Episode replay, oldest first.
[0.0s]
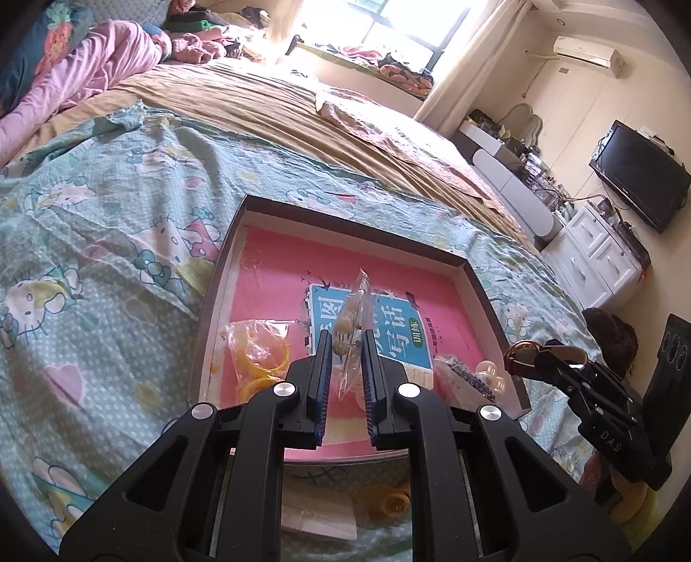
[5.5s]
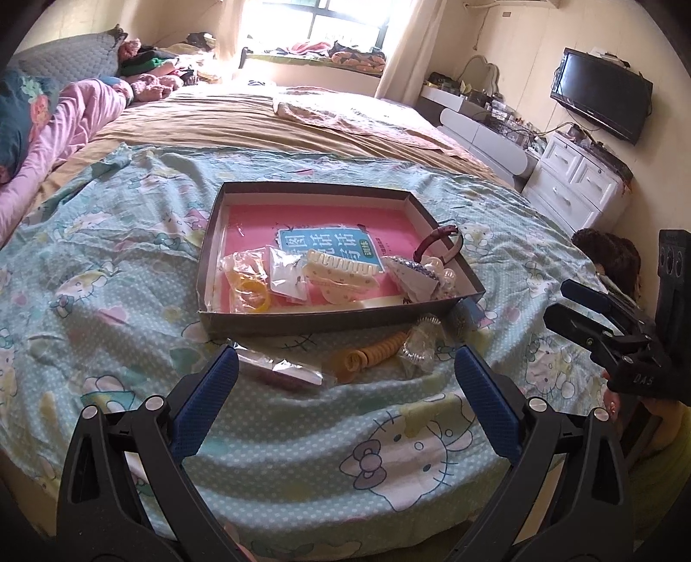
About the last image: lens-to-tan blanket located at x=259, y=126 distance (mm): 663
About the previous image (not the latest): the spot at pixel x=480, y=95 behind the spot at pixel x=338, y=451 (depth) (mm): 1920
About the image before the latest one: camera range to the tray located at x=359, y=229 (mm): 296
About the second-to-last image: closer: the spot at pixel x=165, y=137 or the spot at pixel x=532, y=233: spot at pixel x=165, y=137
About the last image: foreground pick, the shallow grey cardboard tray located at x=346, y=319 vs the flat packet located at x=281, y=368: flat packet
